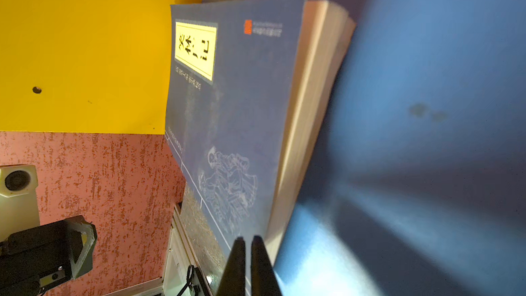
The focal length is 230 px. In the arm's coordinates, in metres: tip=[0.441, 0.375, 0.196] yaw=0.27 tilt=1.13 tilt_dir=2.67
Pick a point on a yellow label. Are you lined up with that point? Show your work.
Yellow label: pixel (195, 42)
Spot straight below the gripper: (277, 242)
Gap right in the picture ≈ -0.065 m
Gap up in the picture ≈ 0.118 m
Picture right, in the arm's axes = (cos(yaw), sin(yaw)) = (cos(0.27), sin(0.27)) = (0.964, 0.267)
Picture up, in the arm's axes = (-sin(yaw), cos(yaw)) = (-0.267, 0.964)
Move = gap right × picture right + gap up × picture up = -0.065 × (0.964, 0.267) + 0.118 × (-0.267, 0.964) = (-0.094, 0.096) m
Goal = tip + move = (0.441, 0.375) + (-0.094, 0.096) = (0.347, 0.471) m
Distance to move = √((-0.094)² + 0.096²) = 0.134 m
Lined up (within 0.02 m)? 0.134 ≥ 0.02, so no
